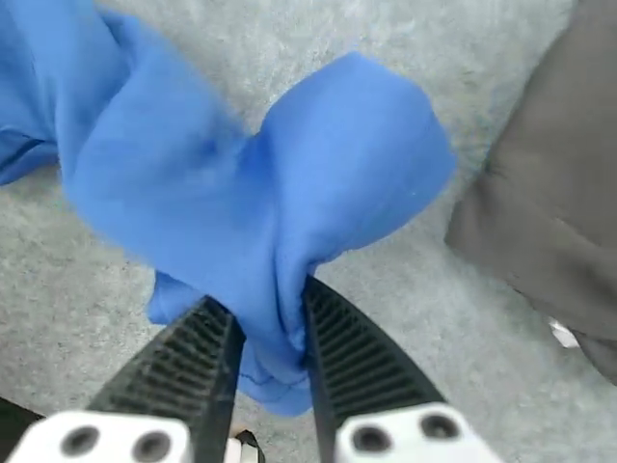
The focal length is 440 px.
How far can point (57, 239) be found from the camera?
237 mm

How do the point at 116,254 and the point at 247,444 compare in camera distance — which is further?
the point at 247,444

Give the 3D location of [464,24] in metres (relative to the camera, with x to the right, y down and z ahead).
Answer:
(0.078, -0.099, 0.215)

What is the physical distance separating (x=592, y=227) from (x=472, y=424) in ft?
0.49

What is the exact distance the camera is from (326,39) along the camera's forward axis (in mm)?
214

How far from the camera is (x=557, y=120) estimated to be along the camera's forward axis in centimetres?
20.3

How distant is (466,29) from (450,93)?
30mm

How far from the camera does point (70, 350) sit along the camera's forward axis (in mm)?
255

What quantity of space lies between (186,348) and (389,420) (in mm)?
47

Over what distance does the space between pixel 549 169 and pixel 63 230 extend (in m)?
0.25

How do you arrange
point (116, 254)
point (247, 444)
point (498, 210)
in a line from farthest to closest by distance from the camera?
point (247, 444) → point (116, 254) → point (498, 210)

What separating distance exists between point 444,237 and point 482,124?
62 millimetres

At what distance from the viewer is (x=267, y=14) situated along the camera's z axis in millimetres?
210

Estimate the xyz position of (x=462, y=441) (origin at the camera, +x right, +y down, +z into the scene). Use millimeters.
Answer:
(26, 35, 73)

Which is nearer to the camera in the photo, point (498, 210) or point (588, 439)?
point (498, 210)

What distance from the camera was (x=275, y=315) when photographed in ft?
0.41

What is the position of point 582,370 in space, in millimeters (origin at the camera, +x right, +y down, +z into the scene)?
(172, 89, 271)

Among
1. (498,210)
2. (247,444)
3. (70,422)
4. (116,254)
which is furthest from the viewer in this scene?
(247,444)

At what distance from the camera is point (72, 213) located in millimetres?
233

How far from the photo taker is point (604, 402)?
278 mm

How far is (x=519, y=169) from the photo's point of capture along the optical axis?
0.21 m

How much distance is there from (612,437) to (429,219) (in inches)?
7.95

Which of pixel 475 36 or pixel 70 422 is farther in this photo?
pixel 475 36
